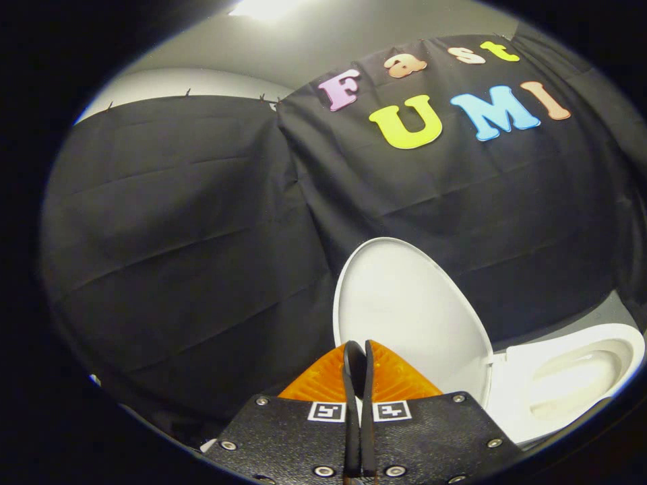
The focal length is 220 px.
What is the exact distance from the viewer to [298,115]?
107.4 centimetres

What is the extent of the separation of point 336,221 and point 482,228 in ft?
2.23

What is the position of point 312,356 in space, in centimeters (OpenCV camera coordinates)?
(-7.5, 61.7, 92.1)

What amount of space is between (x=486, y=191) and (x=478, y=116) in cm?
40.1

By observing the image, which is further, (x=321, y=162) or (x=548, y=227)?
(x=321, y=162)

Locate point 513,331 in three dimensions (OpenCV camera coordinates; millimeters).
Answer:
(939, 523, 719)

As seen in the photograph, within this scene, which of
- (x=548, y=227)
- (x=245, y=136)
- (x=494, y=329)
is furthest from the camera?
(x=245, y=136)

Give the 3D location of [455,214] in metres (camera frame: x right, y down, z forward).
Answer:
(0.541, -0.140, 0.790)

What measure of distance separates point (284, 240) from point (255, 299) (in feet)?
1.09

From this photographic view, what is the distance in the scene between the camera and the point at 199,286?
721 millimetres

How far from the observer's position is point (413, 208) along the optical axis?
87.8 centimetres

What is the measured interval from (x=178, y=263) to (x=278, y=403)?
0.81m

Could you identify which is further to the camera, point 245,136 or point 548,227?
point 245,136

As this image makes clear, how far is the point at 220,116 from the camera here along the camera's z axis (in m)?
0.91

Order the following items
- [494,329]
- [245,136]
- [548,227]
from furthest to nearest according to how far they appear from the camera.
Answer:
[245,136]
[494,329]
[548,227]

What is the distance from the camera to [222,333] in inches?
28.29

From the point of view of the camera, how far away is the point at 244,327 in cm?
78.7

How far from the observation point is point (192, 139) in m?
0.79

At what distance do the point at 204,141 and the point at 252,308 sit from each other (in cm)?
88.7

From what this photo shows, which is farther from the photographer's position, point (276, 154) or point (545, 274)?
point (276, 154)

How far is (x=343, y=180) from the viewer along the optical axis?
39.26 inches

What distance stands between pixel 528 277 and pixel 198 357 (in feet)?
4.65

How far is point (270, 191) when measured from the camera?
103.5 centimetres
